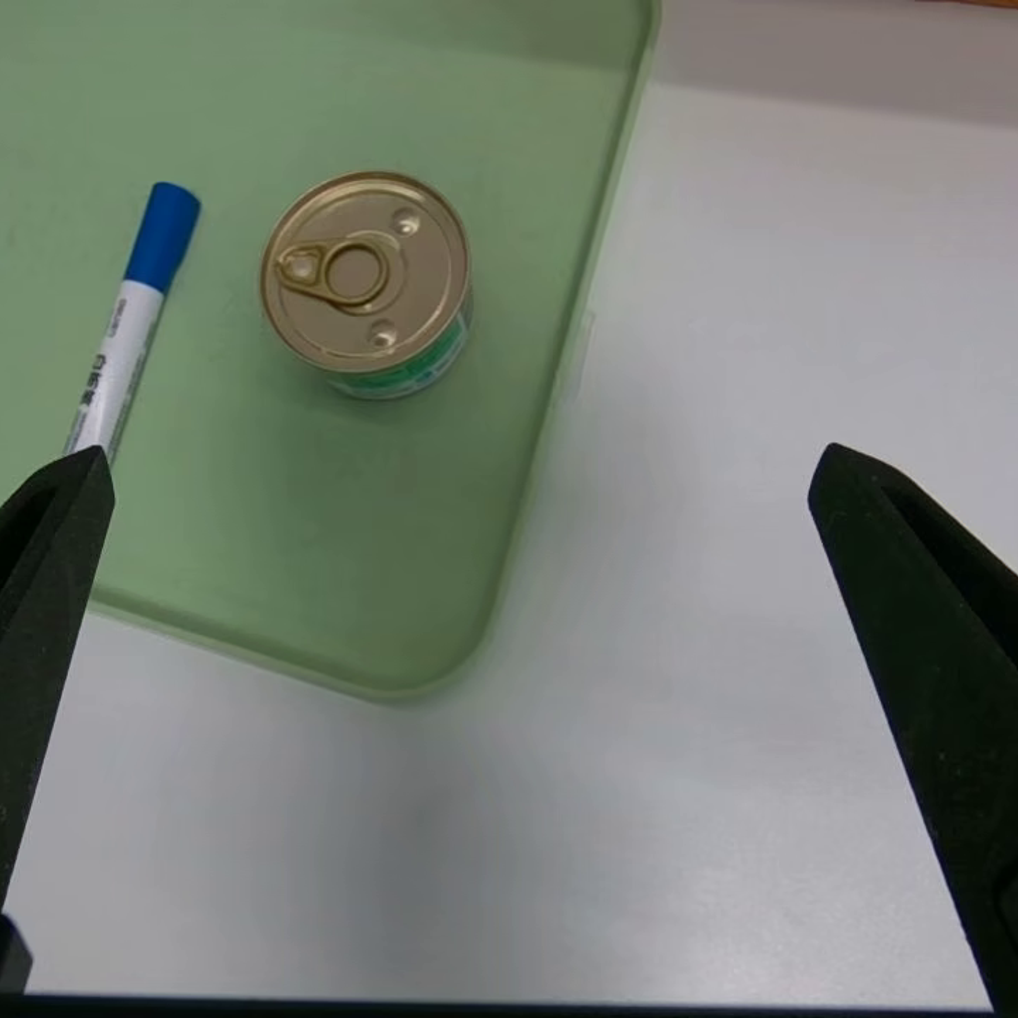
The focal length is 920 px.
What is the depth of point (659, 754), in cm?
27.6
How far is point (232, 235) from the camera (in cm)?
33.5
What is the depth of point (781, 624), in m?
0.275
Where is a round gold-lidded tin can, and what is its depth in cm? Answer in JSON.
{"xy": [362, 266], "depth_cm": 28.4}
